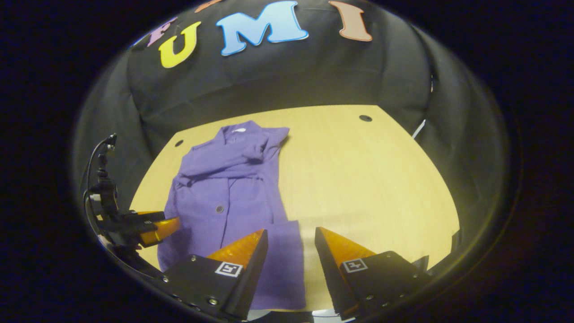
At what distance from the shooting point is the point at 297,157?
1.250 ft

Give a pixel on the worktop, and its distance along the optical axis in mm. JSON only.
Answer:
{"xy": [367, 179], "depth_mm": 291}

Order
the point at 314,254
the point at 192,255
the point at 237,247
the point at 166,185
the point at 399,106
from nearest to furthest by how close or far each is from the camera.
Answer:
the point at 192,255 → the point at 237,247 → the point at 314,254 → the point at 166,185 → the point at 399,106

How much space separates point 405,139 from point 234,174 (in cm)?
54.8

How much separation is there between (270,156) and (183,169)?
9.74 inches

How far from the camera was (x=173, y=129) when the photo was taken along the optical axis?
684 mm

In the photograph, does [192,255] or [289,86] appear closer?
[192,255]

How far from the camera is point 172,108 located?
0.565m

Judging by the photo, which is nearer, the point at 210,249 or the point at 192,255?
the point at 192,255

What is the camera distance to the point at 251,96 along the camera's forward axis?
22.31 inches

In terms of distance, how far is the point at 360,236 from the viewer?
20.4 cm

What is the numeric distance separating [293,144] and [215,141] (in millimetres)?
295

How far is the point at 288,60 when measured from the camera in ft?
1.394

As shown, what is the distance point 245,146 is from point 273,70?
38.5cm

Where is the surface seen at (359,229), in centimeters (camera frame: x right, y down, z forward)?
(13.0, 13.4, 21.4)

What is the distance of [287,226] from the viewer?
0.232 meters

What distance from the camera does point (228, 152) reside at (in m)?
0.376

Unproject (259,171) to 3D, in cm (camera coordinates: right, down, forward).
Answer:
(-6.5, 1.7, 32.7)
